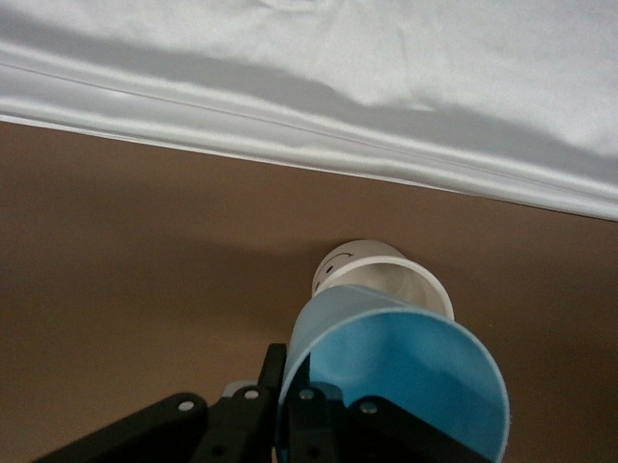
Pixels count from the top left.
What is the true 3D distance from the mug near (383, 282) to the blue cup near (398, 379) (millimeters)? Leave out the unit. 118
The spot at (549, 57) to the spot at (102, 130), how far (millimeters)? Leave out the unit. 351
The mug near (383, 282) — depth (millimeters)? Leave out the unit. 303
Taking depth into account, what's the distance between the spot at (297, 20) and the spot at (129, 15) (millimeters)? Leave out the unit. 127
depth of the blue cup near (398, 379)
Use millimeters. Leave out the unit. 191
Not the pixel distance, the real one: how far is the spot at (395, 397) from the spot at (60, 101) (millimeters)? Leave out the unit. 319
